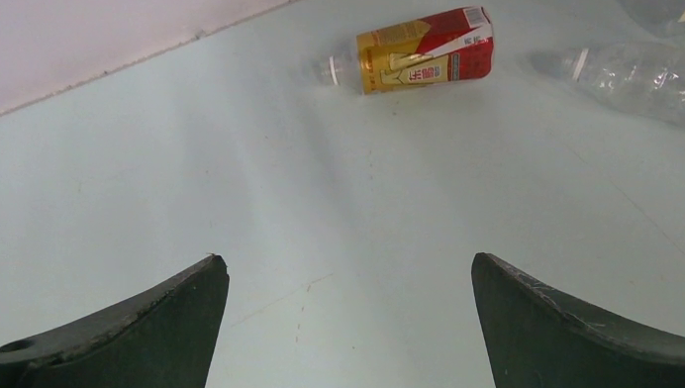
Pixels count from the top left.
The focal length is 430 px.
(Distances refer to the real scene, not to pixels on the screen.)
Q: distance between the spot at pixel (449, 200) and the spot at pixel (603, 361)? 34.5cm
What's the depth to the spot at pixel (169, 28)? 58.8cm
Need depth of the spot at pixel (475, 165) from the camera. 42.3cm
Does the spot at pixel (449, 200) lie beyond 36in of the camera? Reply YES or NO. NO
